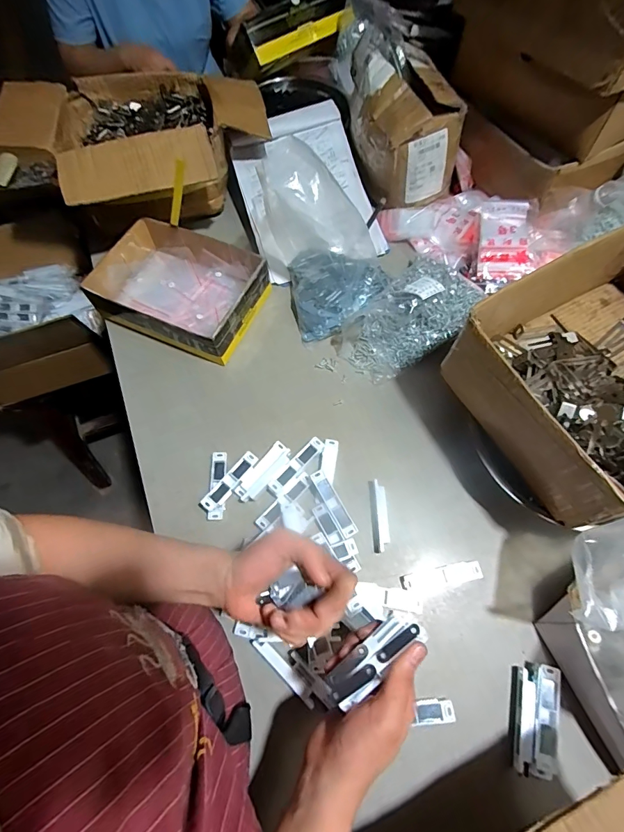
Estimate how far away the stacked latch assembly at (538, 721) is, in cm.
42.9
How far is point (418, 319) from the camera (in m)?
0.58
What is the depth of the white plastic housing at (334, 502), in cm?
53.0
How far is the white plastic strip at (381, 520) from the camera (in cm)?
53.1
